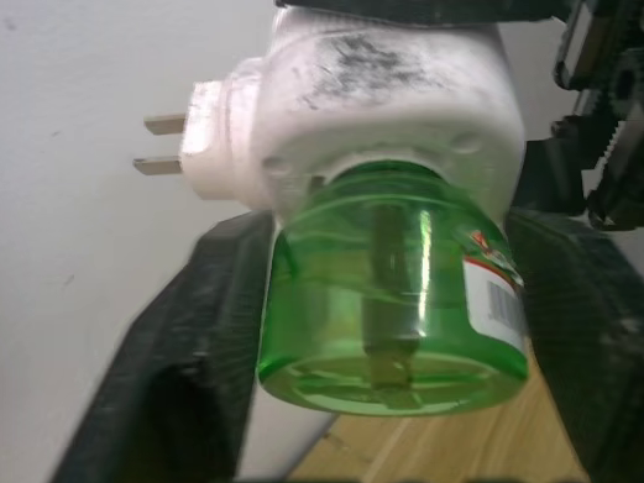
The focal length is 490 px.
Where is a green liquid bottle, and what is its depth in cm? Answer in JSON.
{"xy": [393, 319], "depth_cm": 6.6}
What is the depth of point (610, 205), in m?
0.11
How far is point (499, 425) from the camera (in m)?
0.38
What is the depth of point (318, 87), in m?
0.08
